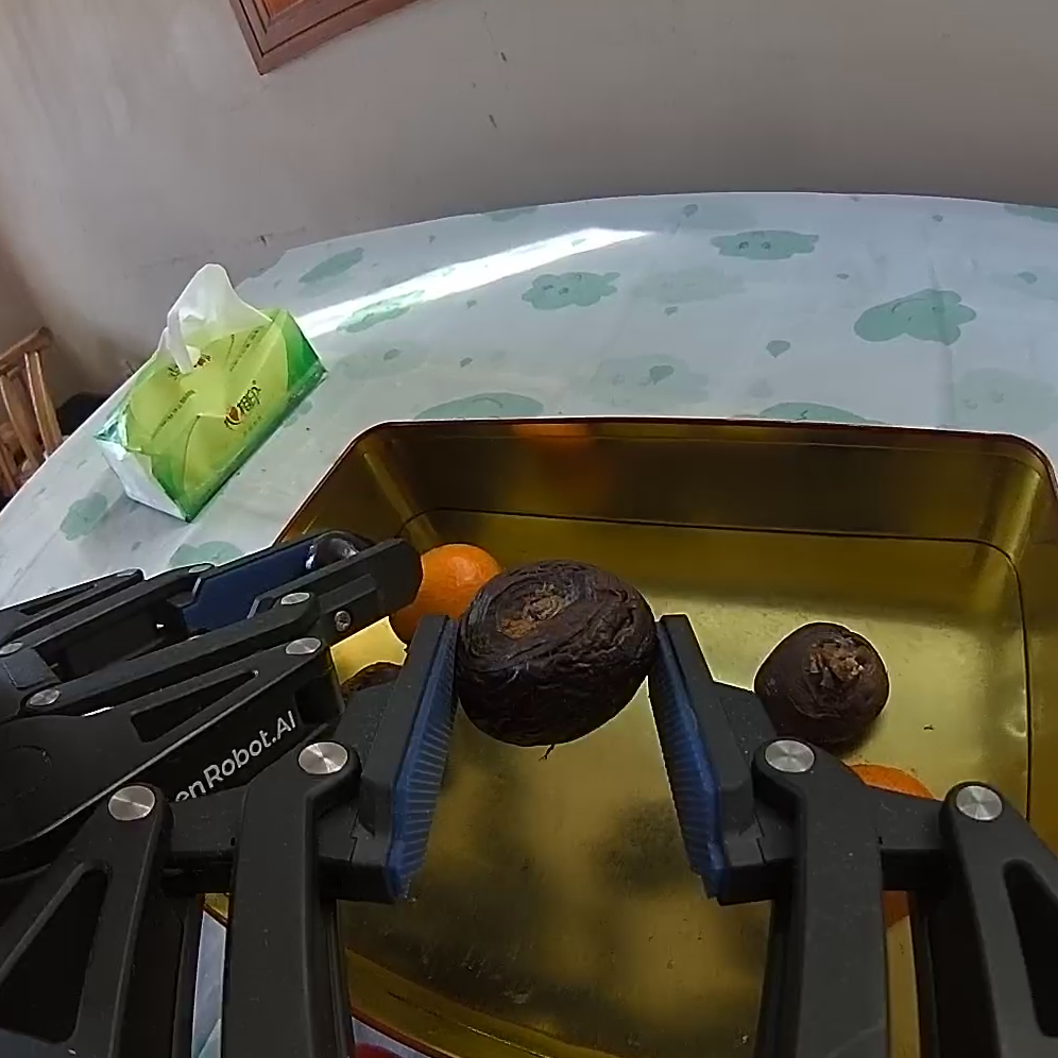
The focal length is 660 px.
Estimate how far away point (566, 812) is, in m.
0.16
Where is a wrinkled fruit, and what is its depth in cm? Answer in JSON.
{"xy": [557, 646], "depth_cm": 10.6}
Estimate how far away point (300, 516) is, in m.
0.21
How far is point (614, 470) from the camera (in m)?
0.22
